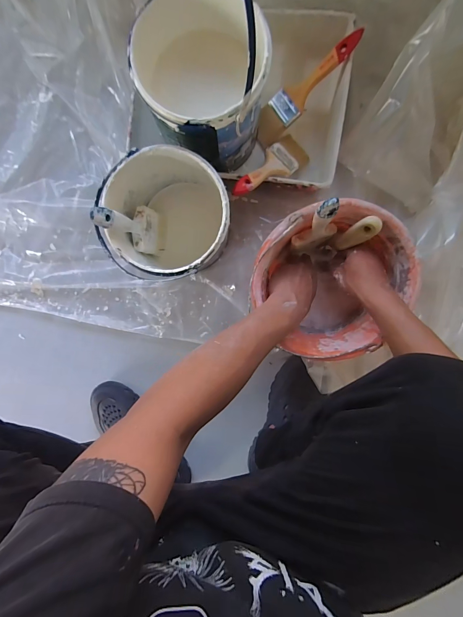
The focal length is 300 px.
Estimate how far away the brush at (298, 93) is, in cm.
53.2
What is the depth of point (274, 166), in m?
0.529
